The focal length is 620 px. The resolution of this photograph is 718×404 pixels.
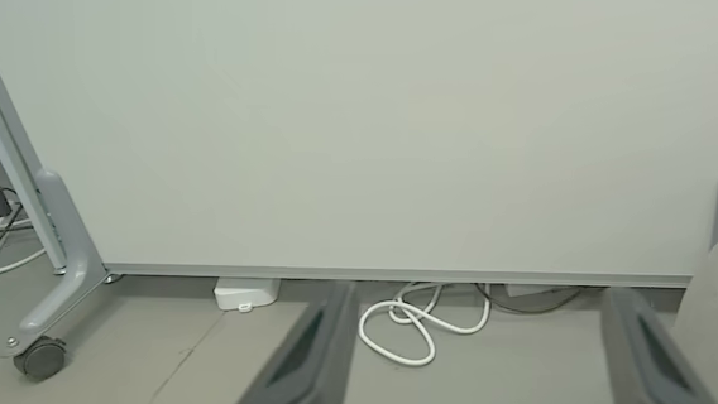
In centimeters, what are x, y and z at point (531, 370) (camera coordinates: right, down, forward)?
(22.1, 21.9, 77.1)

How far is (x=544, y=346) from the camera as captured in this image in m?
0.805

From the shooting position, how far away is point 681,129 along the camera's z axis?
0.671 m

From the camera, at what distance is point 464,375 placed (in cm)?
78.8

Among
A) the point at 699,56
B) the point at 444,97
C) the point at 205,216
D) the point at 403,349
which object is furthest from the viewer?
the point at 205,216

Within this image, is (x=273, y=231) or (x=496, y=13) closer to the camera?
(x=496, y=13)

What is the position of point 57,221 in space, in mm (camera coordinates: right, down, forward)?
(-441, 33, 1020)

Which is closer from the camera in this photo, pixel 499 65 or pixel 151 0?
pixel 499 65

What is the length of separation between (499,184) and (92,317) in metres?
0.695

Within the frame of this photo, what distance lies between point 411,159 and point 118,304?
583 millimetres

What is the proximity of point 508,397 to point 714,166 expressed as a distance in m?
0.377

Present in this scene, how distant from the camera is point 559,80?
2.278ft

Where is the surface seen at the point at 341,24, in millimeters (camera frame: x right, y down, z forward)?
(-17, -200, 748)

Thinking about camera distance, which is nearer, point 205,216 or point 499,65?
point 499,65

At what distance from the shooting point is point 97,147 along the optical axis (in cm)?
95.0

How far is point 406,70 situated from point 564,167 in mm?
221

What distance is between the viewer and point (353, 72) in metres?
0.772

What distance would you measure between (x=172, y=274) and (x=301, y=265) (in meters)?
0.221

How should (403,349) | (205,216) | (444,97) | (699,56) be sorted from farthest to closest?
(205,216) → (403,349) → (444,97) → (699,56)

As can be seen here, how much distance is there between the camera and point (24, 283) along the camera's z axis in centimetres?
121.4

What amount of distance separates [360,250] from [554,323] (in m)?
0.296

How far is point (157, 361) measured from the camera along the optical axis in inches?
36.86

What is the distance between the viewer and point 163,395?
0.868 m
